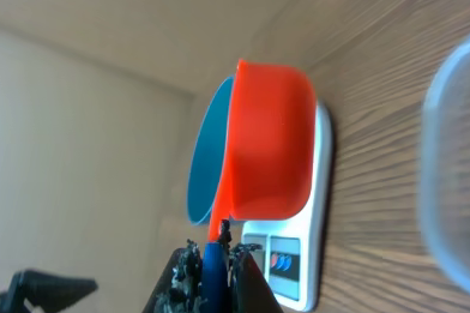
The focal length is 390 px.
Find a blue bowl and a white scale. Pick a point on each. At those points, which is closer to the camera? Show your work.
Blue bowl: pixel (211, 137), depth ≈ 50.2 cm
White scale: pixel (289, 238), depth ≈ 37.8 cm
Comparison: 37.8 < 50.2
Closer: white scale
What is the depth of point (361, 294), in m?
0.295
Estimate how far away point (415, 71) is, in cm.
31.2
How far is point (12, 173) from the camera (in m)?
1.017
